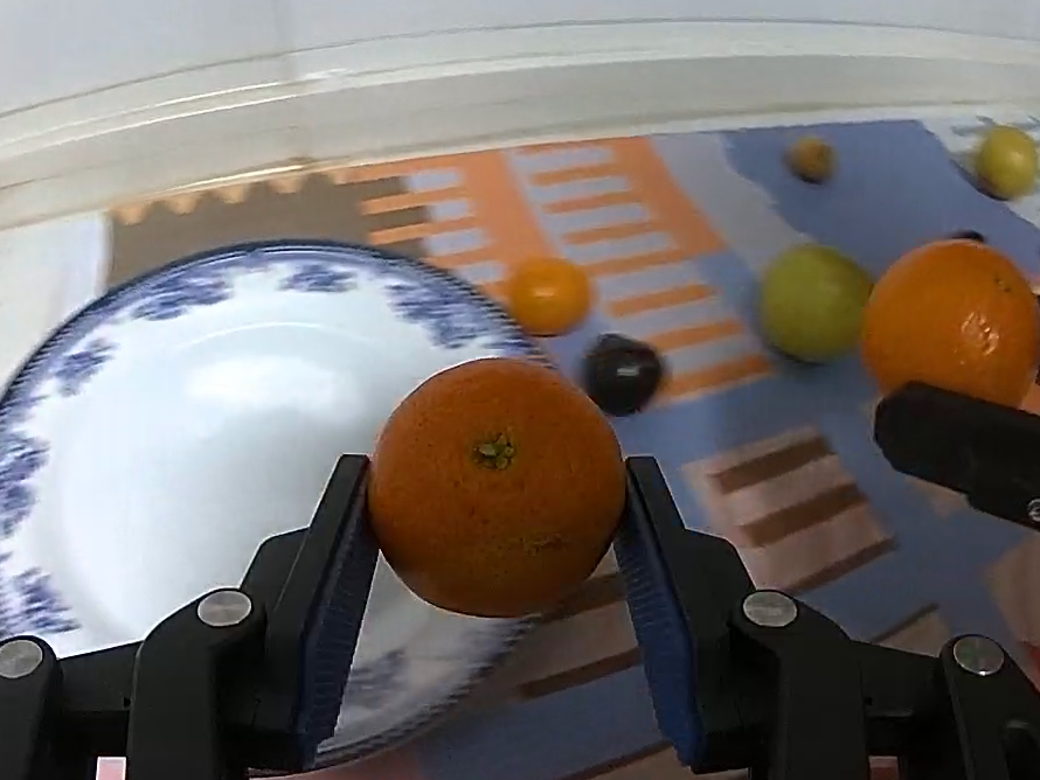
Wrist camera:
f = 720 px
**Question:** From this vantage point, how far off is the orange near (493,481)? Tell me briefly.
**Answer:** 98mm or so.

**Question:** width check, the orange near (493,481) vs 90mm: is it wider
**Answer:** No

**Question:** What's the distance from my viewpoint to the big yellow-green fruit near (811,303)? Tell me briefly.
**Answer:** Depth: 258mm.

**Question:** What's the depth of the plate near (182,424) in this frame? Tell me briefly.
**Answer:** It's 243mm away.

